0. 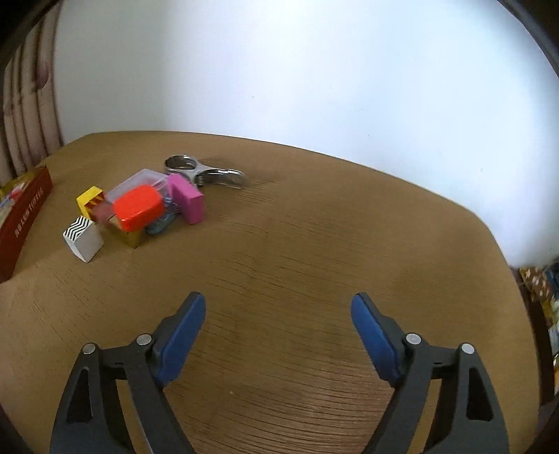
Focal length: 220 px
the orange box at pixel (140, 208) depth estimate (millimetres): 134
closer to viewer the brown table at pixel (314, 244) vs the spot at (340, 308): spot at (340, 308)
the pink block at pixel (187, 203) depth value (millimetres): 166
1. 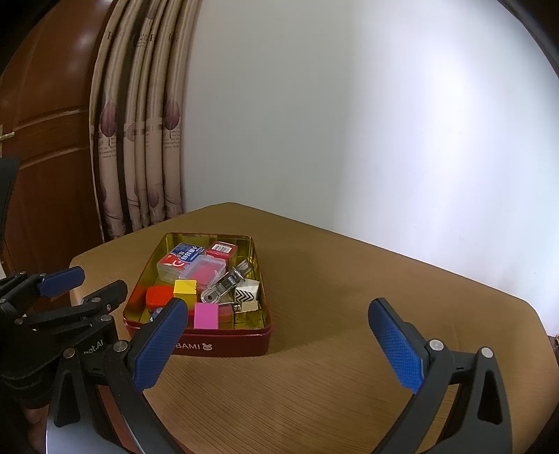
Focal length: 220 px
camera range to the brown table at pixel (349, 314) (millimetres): 319
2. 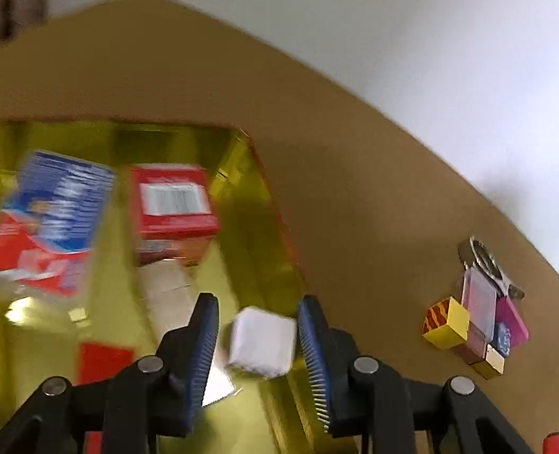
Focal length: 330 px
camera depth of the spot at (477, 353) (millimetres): 246
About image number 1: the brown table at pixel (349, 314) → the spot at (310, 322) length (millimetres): 70
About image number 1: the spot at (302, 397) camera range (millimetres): 183
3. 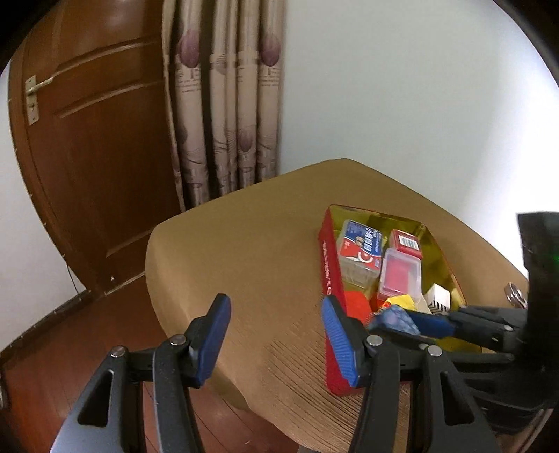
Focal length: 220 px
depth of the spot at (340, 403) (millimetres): 148
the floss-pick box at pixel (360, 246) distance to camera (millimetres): 247
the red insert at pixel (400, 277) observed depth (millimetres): 214
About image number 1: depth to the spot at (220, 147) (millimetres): 748
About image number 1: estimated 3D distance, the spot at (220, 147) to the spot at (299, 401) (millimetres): 804
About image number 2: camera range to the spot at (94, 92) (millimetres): 234
